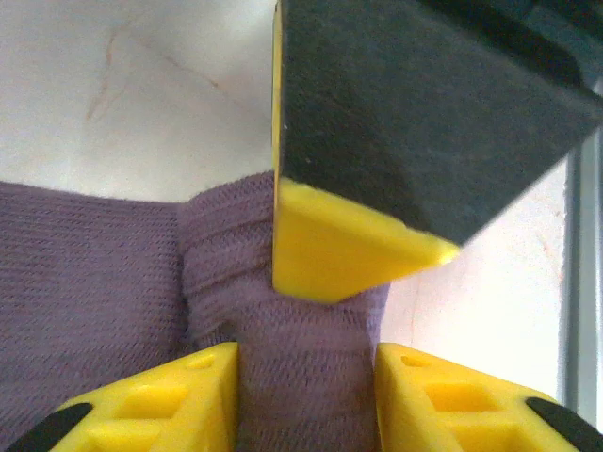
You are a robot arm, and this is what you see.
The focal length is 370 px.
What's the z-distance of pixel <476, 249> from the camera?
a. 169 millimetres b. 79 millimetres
a.
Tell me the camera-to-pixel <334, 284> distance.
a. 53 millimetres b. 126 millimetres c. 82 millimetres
c.
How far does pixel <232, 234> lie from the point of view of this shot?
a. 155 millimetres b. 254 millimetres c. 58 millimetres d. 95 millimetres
d.
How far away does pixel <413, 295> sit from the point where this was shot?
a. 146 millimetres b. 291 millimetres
a.
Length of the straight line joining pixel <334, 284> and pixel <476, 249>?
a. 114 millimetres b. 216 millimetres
a.
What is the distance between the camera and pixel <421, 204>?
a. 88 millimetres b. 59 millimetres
b.
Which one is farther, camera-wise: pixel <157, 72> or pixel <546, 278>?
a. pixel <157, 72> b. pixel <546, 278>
b.
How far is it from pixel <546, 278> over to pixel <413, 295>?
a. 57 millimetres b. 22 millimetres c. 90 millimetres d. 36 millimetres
c.
